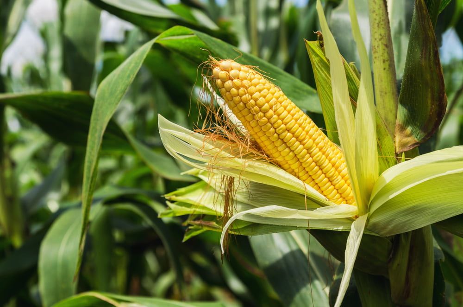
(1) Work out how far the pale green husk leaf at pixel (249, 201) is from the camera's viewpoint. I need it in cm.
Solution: 53.6 cm.
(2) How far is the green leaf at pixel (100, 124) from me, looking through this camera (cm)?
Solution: 54.1 cm.
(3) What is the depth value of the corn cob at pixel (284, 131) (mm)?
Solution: 491 mm.
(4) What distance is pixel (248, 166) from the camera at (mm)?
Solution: 499 mm.
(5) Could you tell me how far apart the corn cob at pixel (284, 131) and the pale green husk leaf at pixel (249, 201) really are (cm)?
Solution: 8.2 cm.
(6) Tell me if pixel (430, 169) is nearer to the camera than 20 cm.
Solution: No.
